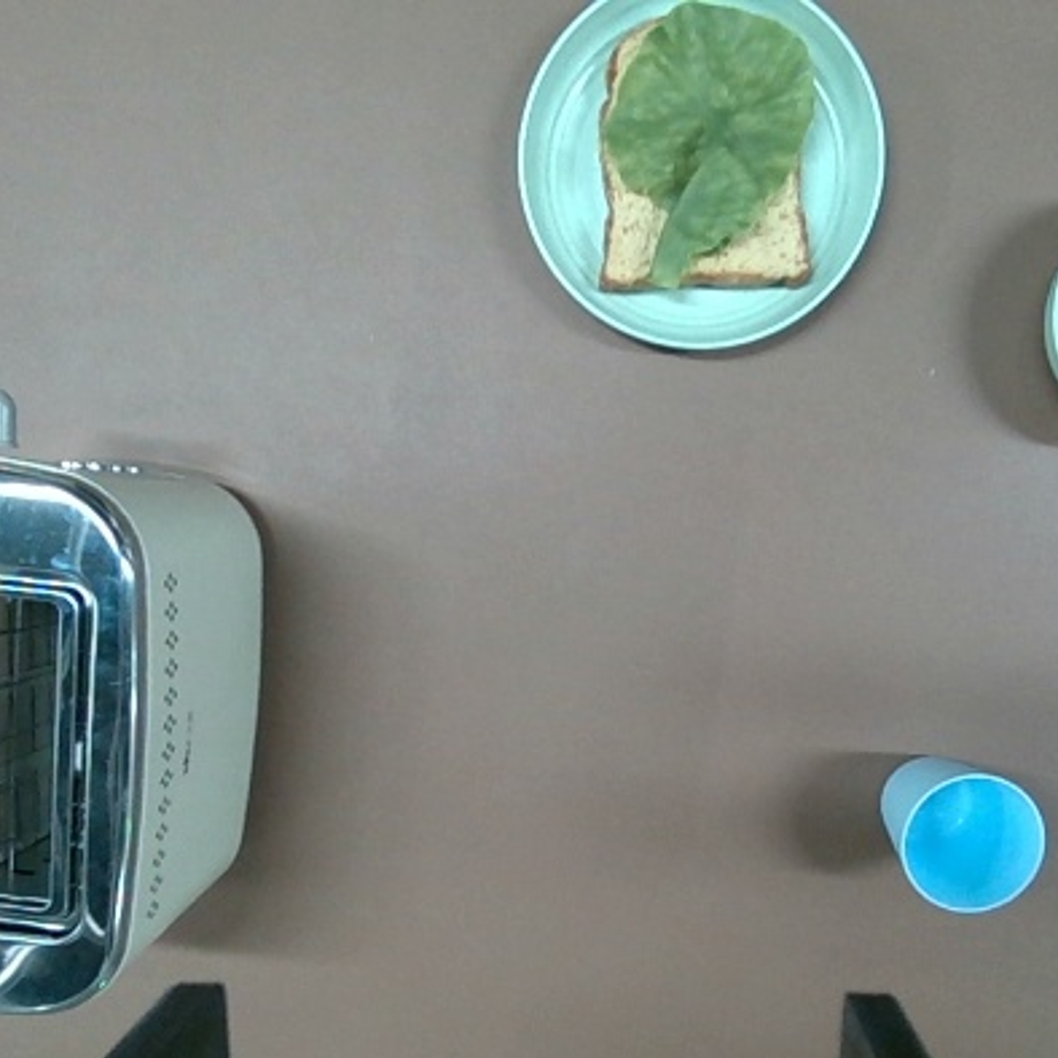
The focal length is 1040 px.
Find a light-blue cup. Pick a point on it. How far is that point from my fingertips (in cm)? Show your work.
Where the fingertips would meet: at (536, 1049), depth: about 16.4 cm
Light-blue cup: at (965, 831), depth: about 60.9 cm
Forward = object depth - fingertip depth = 60.9 - 16.4 = 44.5 cm
Right of the fingertips: about 22.3 cm
Down from the fingertips: about 4.0 cm
Distance = sqrt(forward^2 + right^2 + down^2) = sqrt(44.5^2 + 22.3^2 + 4.0^2) = 49.9 cm
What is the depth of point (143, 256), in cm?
59.4
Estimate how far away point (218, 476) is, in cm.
61.2
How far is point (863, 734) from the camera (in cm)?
63.1
